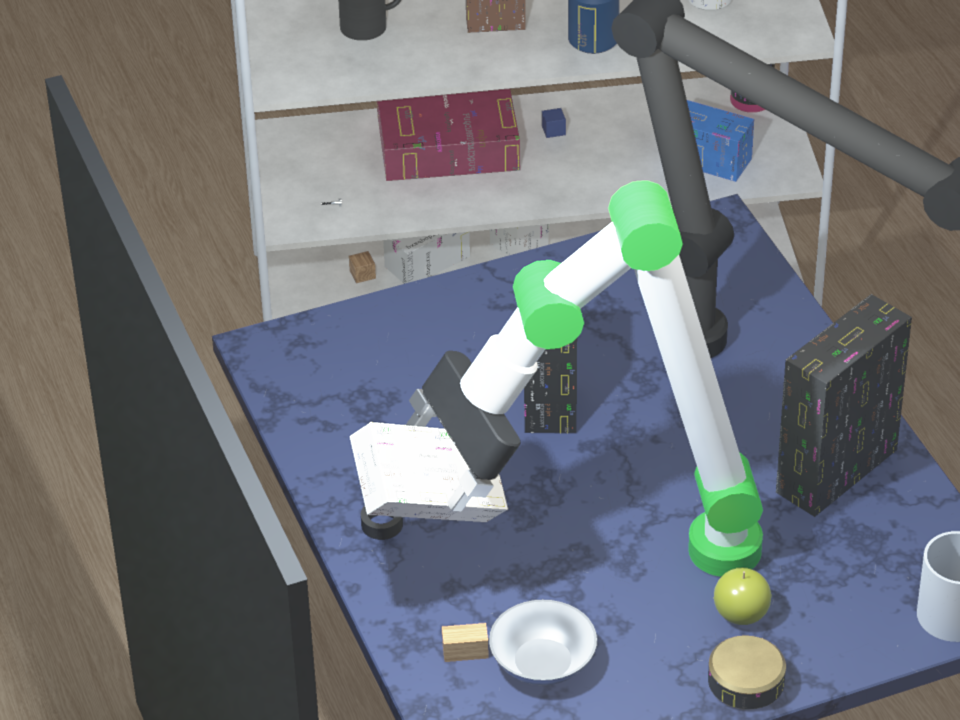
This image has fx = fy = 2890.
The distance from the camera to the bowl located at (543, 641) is 3.3m.
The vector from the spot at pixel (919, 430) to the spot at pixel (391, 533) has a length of 1.3m.
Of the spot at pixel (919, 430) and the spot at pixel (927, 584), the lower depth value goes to the spot at pixel (927, 584).
